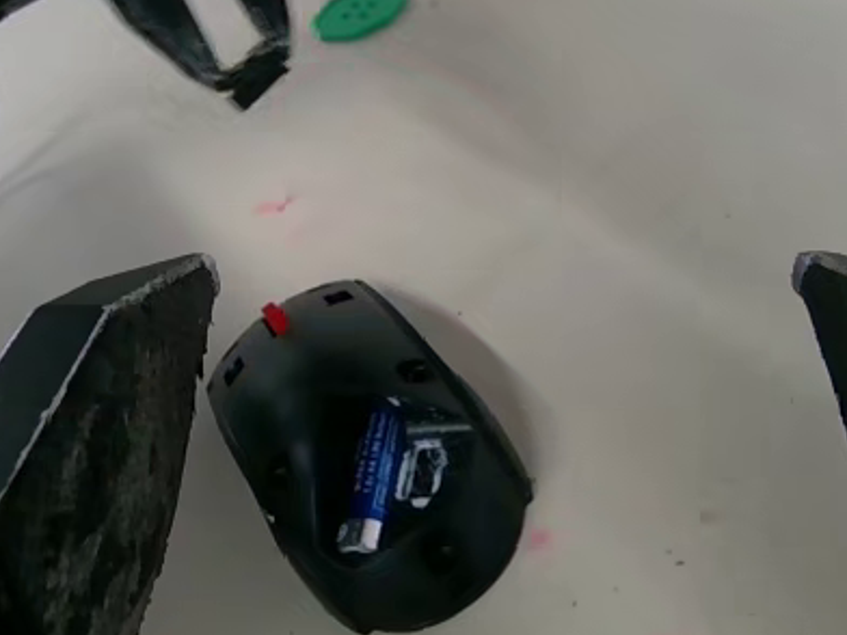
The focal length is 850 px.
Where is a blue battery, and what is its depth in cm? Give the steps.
Location: (377, 452)
Edge pixels: (356, 551), (389, 408)
Span in pixels = √((389 - 356)² + (551 - 408)²) = 147 px
Real span ≈ 3.3 cm
Distance = focal length × real span / span in pixels = 850 × 3.3 / 147 = 19.1 cm
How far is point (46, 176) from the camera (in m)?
0.399
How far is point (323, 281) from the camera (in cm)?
28.5
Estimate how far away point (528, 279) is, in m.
0.255
